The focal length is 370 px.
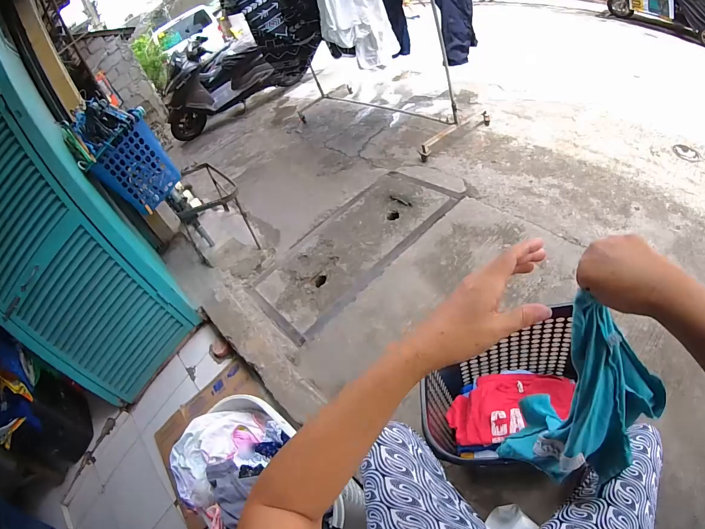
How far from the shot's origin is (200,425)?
0.761 metres

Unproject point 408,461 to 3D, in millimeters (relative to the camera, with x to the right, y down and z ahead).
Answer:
(78, 303, 513)

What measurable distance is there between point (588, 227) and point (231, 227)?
5.985 feet

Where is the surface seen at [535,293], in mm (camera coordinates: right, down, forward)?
(655, 93, 1218)

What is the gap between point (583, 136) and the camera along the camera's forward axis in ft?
5.862

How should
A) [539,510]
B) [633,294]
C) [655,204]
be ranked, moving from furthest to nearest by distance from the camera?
[655,204]
[539,510]
[633,294]

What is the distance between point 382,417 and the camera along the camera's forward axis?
11.40 inches

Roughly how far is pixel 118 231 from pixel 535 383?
142.6 centimetres

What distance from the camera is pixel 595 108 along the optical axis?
1.950m

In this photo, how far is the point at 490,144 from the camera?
1.940 metres

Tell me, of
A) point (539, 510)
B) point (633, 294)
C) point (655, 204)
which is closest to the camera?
point (633, 294)

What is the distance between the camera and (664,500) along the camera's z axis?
0.564 meters

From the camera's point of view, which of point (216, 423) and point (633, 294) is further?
point (216, 423)

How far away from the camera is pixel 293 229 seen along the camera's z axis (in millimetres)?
1888

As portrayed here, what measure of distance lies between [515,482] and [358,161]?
1.921 m

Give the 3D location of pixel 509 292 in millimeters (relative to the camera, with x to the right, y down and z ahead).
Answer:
(558, 95, 1241)

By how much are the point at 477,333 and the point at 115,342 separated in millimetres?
1554

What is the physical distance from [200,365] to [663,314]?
158.6cm

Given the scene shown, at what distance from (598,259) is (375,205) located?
5.201 ft

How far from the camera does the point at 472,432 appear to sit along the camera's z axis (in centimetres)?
80.1

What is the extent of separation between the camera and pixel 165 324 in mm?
1473
